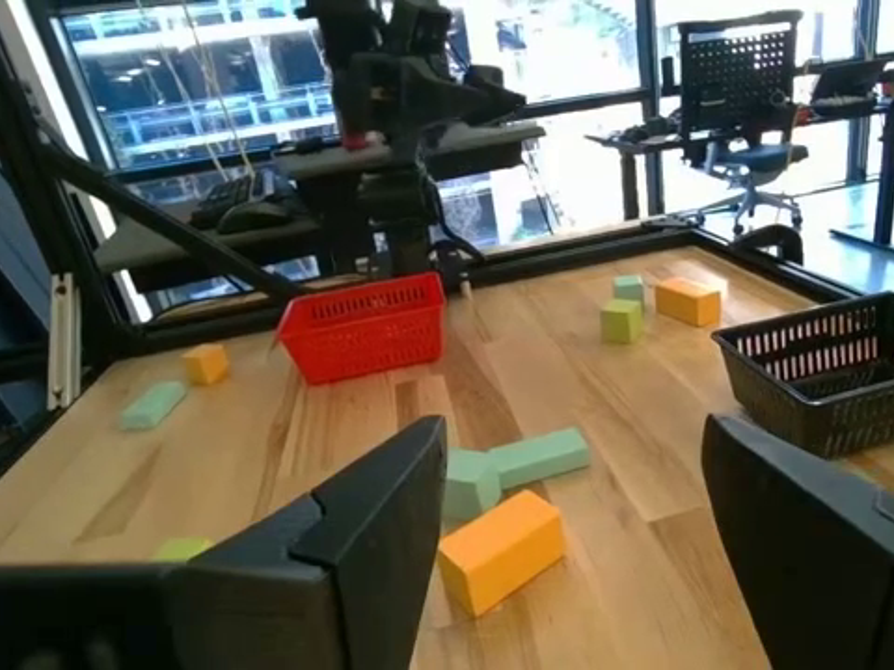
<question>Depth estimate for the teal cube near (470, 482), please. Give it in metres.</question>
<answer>The estimated depth of the teal cube near (470, 482) from the camera is 0.35 meters.</answer>
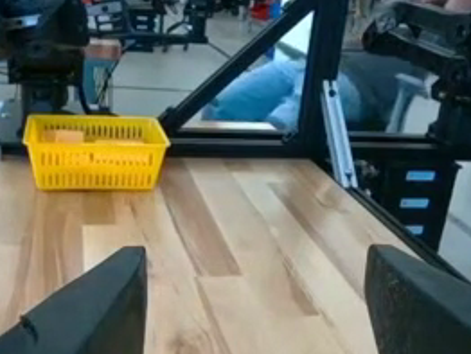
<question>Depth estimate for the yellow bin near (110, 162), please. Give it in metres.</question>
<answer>The estimated depth of the yellow bin near (110, 162) from the camera is 0.63 meters.</answer>
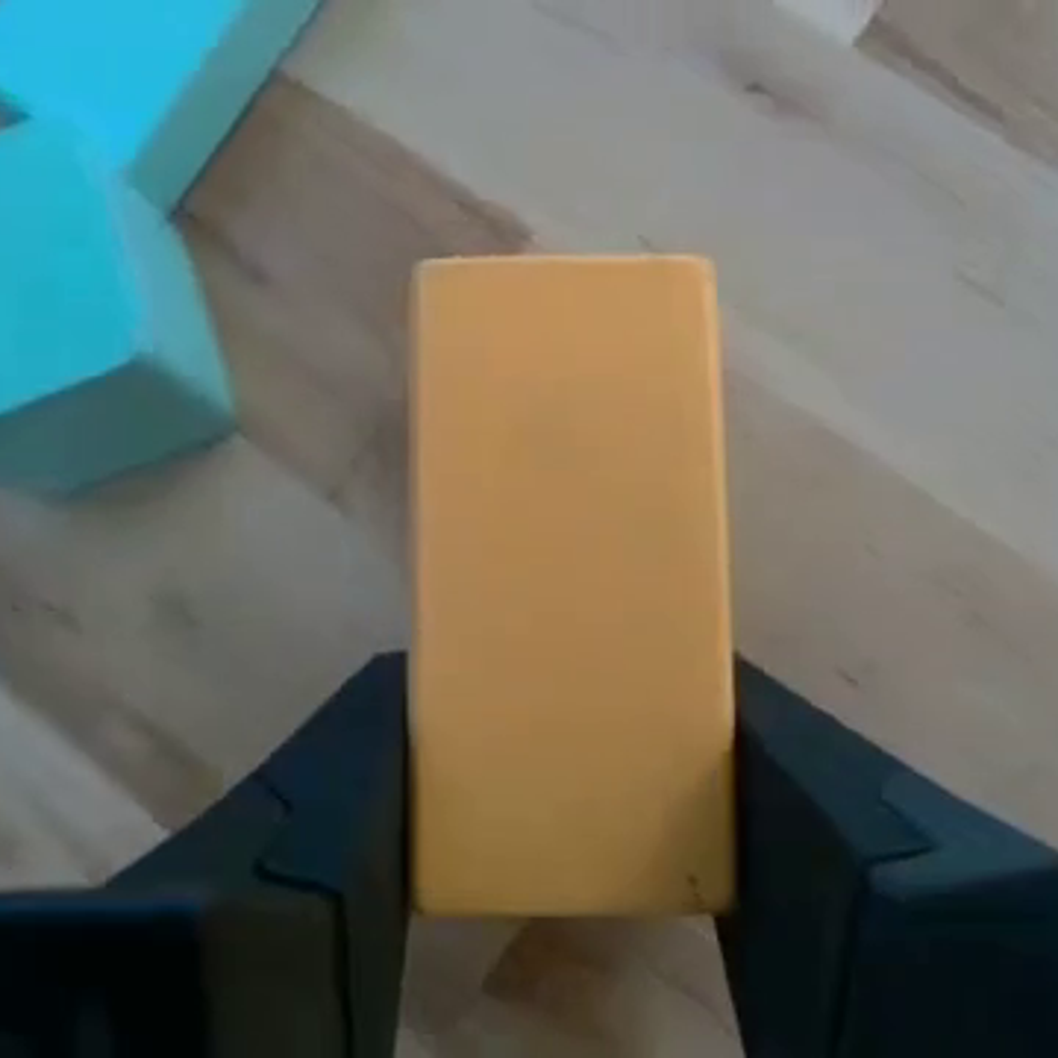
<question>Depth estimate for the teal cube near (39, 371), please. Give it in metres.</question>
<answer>The estimated depth of the teal cube near (39, 371) from the camera is 0.10 meters.</answer>
